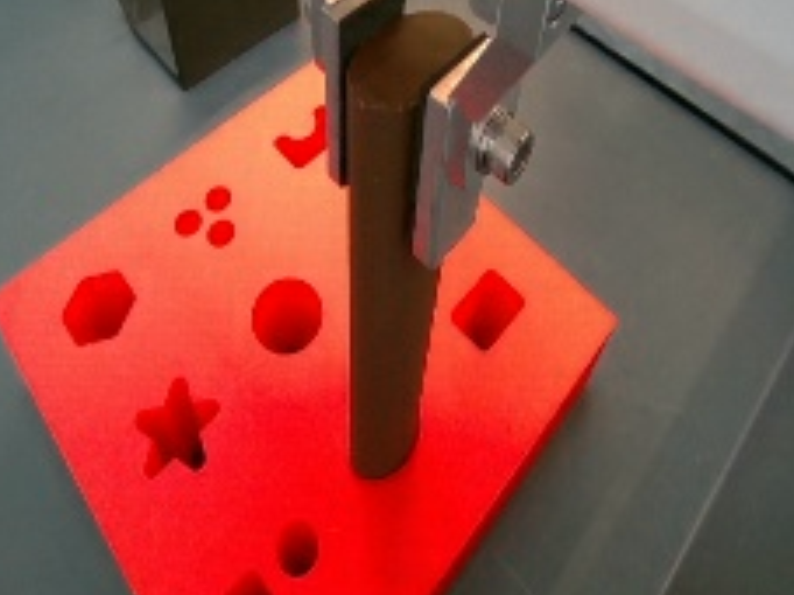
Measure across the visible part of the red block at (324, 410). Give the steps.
Real size: about 22.6 cm
Edges: (151, 177), (449, 579)
Apparent size = sqrt((449 - 151)^2 + (579 - 177)^2) = 500 px
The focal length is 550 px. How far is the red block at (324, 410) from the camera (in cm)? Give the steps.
Distance from the camera = focal length * real size / apparent size = 550 * 22.6 / 500 = 24.9 cm
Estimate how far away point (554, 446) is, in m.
0.29
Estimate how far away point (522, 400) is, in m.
0.25
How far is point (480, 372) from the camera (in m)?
0.26
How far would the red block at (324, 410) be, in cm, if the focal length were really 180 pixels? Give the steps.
Distance from the camera = focal length * real size / apparent size = 180 * 22.6 / 500 = 8.1 cm
